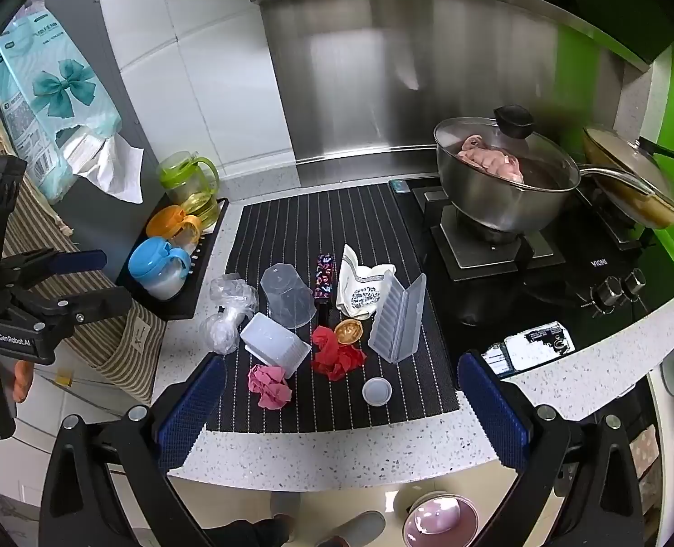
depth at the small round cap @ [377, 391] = 11.5 inches
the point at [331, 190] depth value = 21.7 inches
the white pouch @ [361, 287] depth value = 14.9 inches
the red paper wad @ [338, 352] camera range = 11.6 inches
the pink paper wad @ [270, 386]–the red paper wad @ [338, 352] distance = 3.2 inches
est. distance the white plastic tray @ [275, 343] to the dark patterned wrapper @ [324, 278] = 4.5 inches
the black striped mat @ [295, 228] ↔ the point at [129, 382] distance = 14.7 inches
